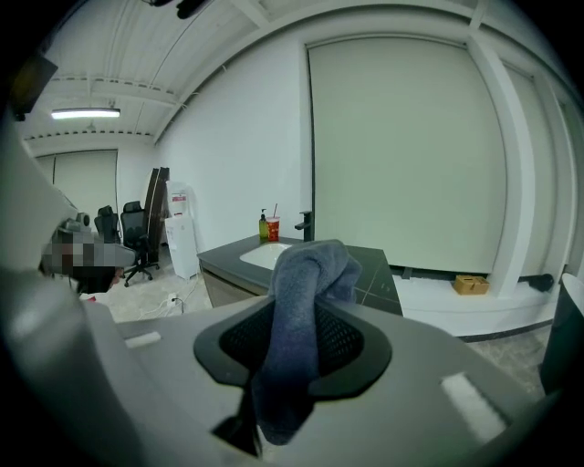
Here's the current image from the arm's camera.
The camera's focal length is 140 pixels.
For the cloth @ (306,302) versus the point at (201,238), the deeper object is the point at (201,238).
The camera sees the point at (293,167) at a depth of eight hundred sixty-one millimetres.
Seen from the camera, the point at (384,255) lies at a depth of five hundred forty-six millimetres.
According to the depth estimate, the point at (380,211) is eight hundred four millimetres from the camera.
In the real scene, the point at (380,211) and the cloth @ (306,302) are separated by nine hundred eleven millimetres, point to point.
